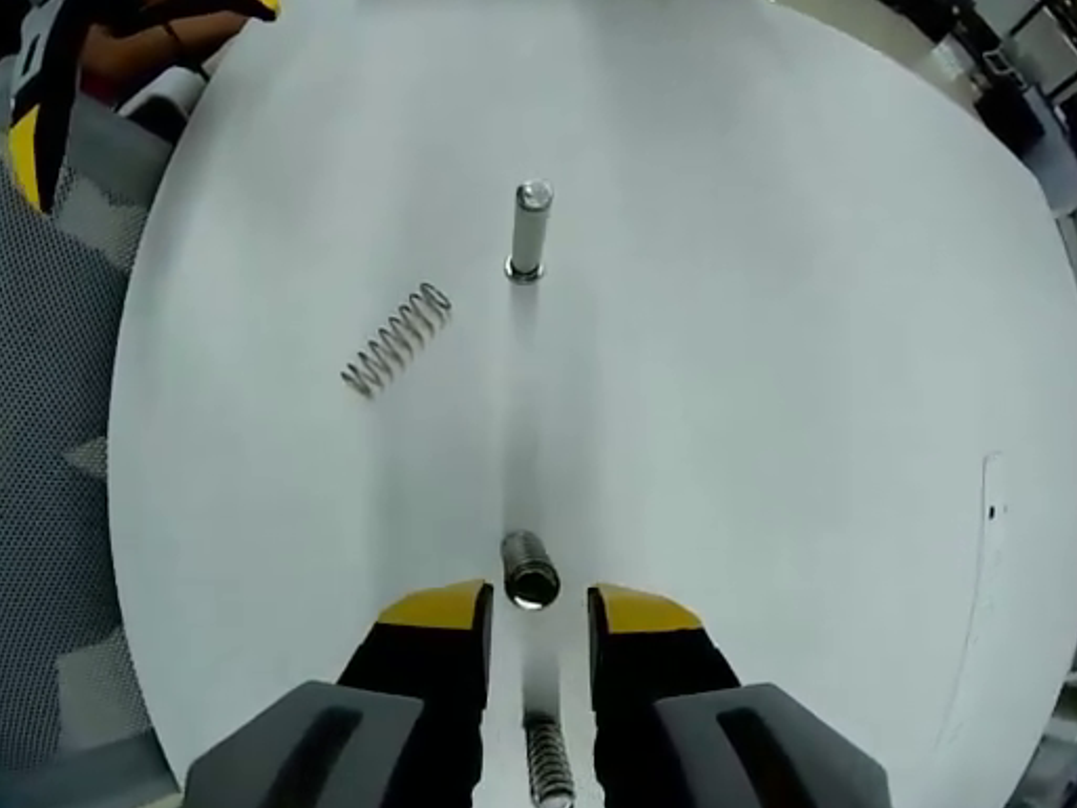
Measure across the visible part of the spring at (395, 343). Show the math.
Actual size ≈ 5.4 cm
Opposite edges: (355, 387), (441, 293)
Size in the image = √((441 - 355)² + (387 - 293)²) = 127 px
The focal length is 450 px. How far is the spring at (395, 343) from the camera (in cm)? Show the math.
Depth = focal length · actual size / size in the image = 450 · 5.4 / 127 = 19.1 cm
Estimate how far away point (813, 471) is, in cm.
18.3
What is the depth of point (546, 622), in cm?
16.5
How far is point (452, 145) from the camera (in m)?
0.197
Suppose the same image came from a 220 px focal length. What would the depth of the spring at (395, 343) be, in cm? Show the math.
Depth = focal length · actual size / size in the image = 220 · 5.4 / 127 = 9.4 cm
